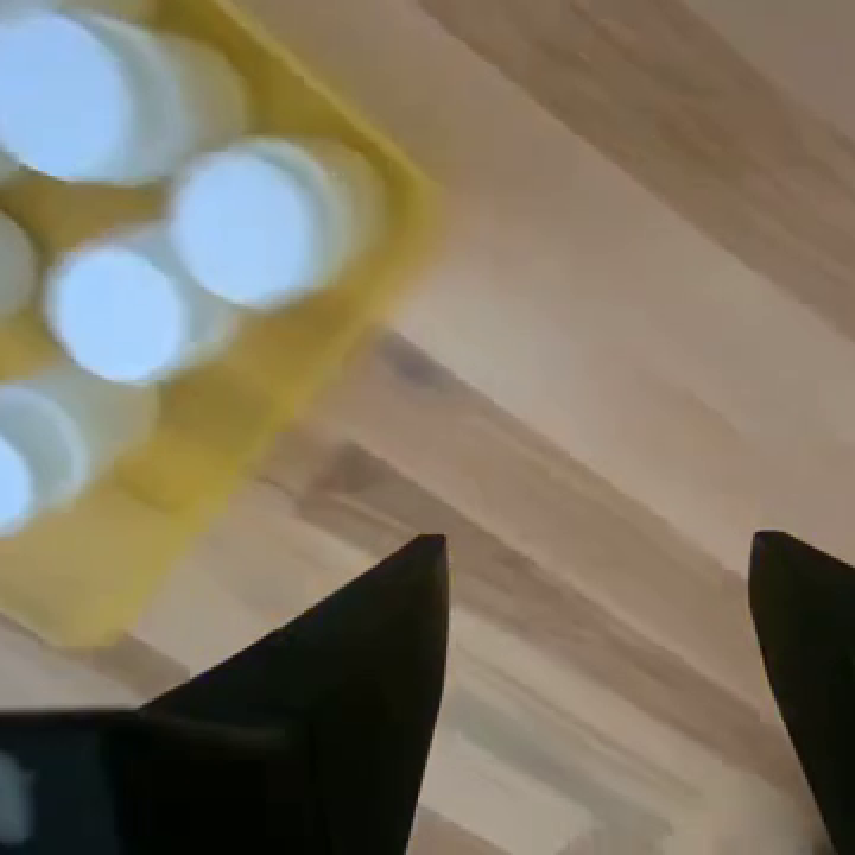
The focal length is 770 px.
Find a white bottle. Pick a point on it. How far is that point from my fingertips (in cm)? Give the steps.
Where the fingertips would meet: pixel (609, 570), depth ~ 11.0 cm
White bottle: pixel (1, 461), depth ~ 20.9 cm
Ahead = object depth - fingertip depth = 20.9 - 11.0 = 9.9 cm
Right of the fingertips ~ -15.7 cm
Down from the fingertips ~ -1.2 cm
Distance = sqrt(ahead**2 + right**2 + down**2) = sqrt(9.9**2 + (-15.7)**2 + (-1.2)**2) = 18.6 cm
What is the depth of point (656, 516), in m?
0.28
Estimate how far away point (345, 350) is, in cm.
26.6
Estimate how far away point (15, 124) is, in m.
0.18
